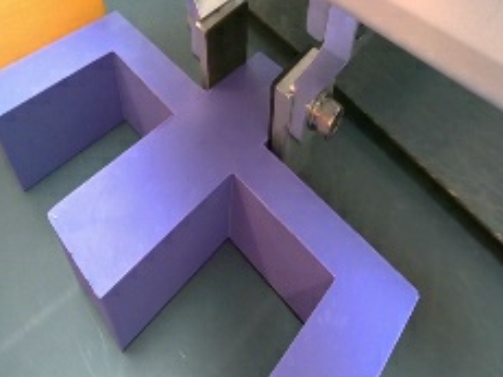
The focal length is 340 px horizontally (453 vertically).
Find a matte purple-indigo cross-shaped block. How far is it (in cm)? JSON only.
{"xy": [203, 175], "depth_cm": 12.0}
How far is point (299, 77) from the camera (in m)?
0.11
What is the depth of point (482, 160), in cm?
14.5
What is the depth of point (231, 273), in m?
0.14
